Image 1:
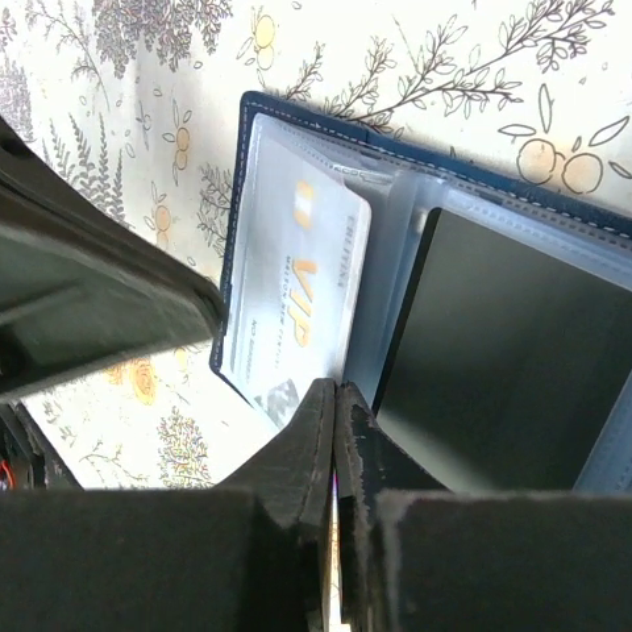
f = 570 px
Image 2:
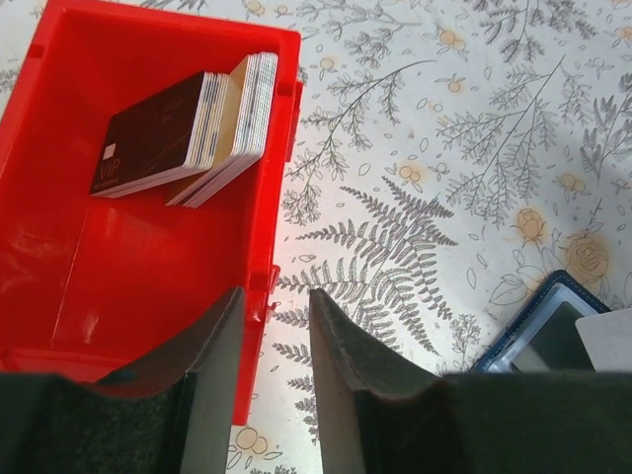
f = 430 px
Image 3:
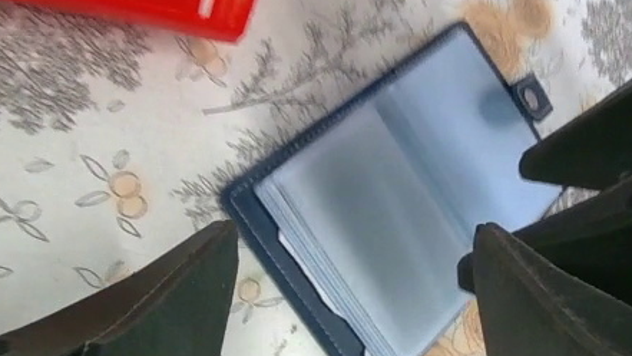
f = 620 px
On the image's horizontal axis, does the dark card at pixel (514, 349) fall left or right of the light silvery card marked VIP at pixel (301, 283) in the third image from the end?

right

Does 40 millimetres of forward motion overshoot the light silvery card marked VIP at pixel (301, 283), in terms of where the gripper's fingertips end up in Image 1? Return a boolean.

true

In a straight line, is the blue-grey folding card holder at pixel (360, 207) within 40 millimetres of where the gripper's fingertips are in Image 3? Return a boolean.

false

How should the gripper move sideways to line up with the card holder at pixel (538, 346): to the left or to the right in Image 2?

right

